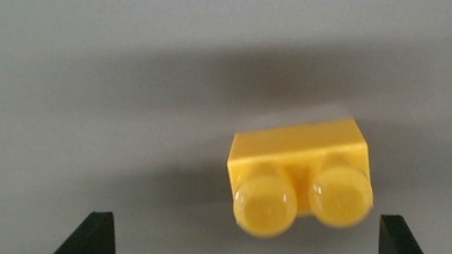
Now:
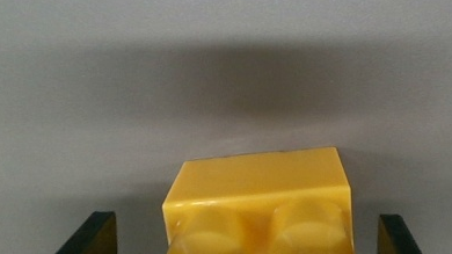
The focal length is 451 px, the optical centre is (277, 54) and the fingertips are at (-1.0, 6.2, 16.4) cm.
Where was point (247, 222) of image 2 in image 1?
[291, 172]
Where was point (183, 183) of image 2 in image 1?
[239, 146]
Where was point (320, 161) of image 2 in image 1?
[342, 129]
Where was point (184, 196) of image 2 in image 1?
[242, 155]
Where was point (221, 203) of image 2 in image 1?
[271, 159]
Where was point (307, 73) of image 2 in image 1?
[329, 62]
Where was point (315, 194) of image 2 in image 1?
[341, 151]
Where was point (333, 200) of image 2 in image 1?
[354, 154]
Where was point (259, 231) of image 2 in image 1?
[300, 179]
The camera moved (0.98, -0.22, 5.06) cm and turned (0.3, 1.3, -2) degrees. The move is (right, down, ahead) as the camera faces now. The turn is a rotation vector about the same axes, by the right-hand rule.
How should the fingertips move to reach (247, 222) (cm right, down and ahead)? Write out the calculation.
Match in image 1: (291, 172)
Lens distortion: small
With the camera's turn undone = (291, 172) rotated by (-0.3, -1.3, 2) degrees = (277, 175)
Disparity in y = 175 − 222 = -47 px
Pixels from centre = 175 − 54 = 121 px
Depth = (focal length × move down − pixels from centre × move ahead) / disparity = (451 × (-0.22) − 121 × 5.06) / (-47) = (-99.22 − 612.26) / (-47) = -711.48 / (-47) = 15.1 cm
Right of the camera = (x − centre x) × depth / focal length = (247 − 277) × 15.1 / 451 = -1.0 cm
Down from the camera = (y − centre y) × depth / focal length = (222 − 54) × 15.1 / 451 = 5.6 cm
Offset = (right, down, depth) − fingertips = (-1.0, 5.6, 15.1) − (-1.0, 6.2, 16.4) = (0.0, -0.6, -1.3) cm
Would closing now pinch that exact spot? yes
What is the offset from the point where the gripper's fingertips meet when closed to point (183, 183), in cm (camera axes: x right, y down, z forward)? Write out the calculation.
Match in image 1: (239, 146)
Lens distortion: small
With the camera's turn undone = (239, 146) rotated by (-0.3, -1.3, 2) degrees = (225, 147)
Disparity in x = 225 − 183 = 42 px
Pixels from centre = 225 − 277 = -52 px
Depth = (focal length × move right − pixels from centre × move ahead) / disparity = (451 × 0.98 − (-52) × 5.06) / 42 = (441.98 − (-263.12)) / 42 = 705.1 / 42 = 16.8 cm
Right of the camera = (x − centre x) × depth / focal length = (183 − 277) × 16.8 / 451 = -3.5 cm
Down from the camera = (y − centre y) × depth / focal length = (183 − 54) × 16.8 / 451 = 4.8 cm
Offset = (right, down, depth) − fingertips = (-3.5, 4.8, 16.8) − (-1.0, 6.2, 16.4) = (-2.5, -1.4, 0.4) cm
Would closing now pinch that exact spot? maybe
